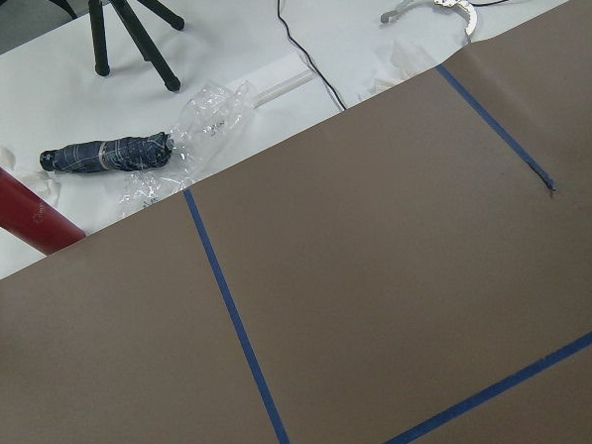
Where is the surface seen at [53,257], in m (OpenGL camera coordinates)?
(-0.332, -0.048, -0.632)

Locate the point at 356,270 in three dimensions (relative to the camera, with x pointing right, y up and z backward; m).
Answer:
(0.071, -0.056, -0.538)

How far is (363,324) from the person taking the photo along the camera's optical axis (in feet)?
1.660

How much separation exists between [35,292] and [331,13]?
28.56 inches

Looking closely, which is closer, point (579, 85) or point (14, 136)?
point (579, 85)

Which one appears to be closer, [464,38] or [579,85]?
[579,85]

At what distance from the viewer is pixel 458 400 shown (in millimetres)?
452

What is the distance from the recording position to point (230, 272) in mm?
568

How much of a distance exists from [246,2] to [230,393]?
0.814m

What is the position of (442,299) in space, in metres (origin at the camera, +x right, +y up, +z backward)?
(0.160, -0.085, -0.502)

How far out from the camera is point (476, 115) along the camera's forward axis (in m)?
0.608

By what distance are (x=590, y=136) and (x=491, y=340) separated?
291mm

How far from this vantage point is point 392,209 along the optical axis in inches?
22.27

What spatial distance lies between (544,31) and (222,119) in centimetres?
51.1

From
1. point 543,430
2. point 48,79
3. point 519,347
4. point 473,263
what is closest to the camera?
point 543,430

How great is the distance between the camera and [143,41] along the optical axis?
0.829 meters

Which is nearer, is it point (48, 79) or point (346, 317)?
point (346, 317)

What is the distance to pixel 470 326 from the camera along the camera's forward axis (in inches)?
19.01

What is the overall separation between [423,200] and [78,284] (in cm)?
45.4

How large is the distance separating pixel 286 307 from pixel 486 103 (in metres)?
0.378

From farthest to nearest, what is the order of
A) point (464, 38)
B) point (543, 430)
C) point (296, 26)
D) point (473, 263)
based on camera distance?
point (296, 26) → point (464, 38) → point (473, 263) → point (543, 430)

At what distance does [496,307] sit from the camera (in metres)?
0.487

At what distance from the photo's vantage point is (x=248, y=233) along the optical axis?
589 mm
